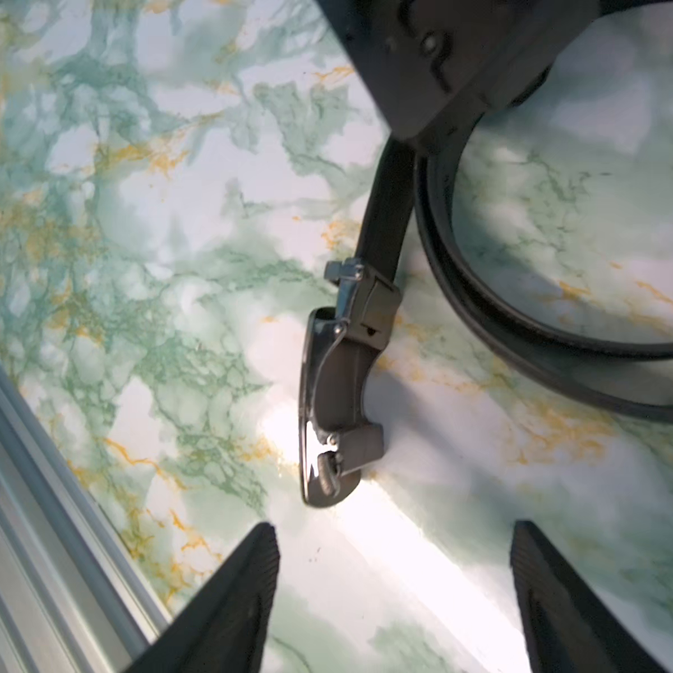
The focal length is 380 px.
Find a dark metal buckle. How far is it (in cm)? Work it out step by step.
Position in the image: (342, 442)
Edge pixels: (333, 504), (358, 259)
Size in the image = √((358 − 333)² + (504 − 259)²) = 246 px
True size ≈ 8.7 cm
Depth = focal length × true size ÷ size in the image = 380 × 8.7 ÷ 246 = 13.4 cm
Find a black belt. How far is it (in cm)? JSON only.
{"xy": [365, 279], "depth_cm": 13.8}
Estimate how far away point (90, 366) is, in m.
0.223
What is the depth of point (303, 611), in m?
0.163
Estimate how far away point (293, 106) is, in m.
0.205
